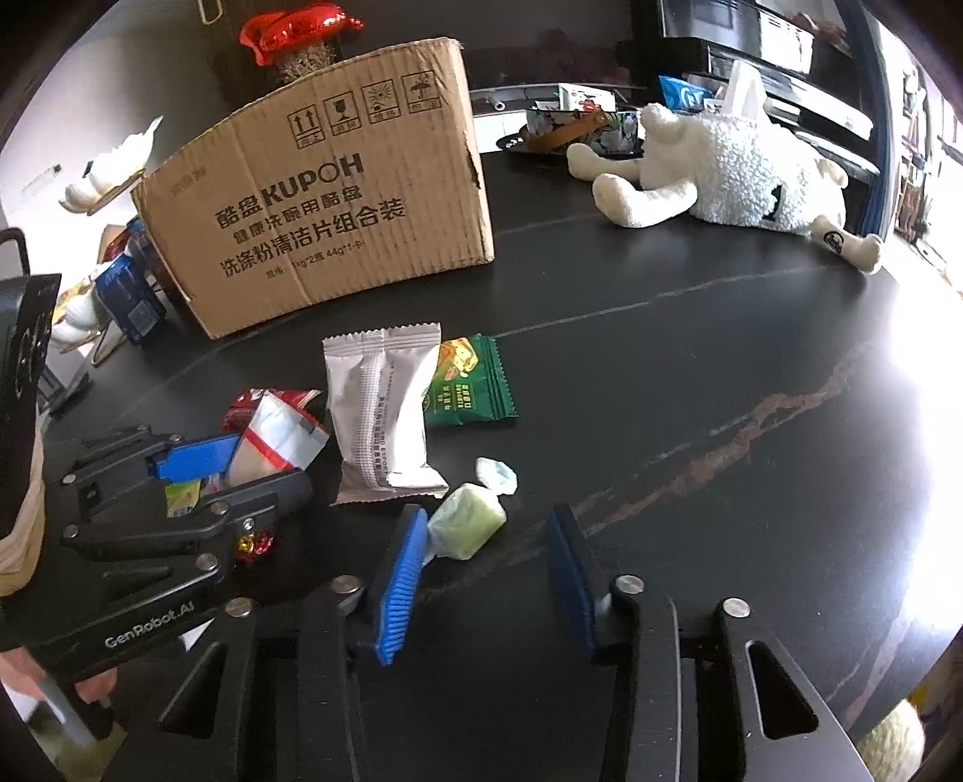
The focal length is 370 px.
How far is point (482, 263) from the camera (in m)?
0.227
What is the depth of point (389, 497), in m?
0.135
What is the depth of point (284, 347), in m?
0.218
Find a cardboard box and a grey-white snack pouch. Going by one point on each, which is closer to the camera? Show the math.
Cardboard box: at (342, 183), depth ≈ 16.7 cm
Grey-white snack pouch: at (379, 373), depth ≈ 13.6 cm
Comparison: 13.6 < 16.7
Answer: grey-white snack pouch
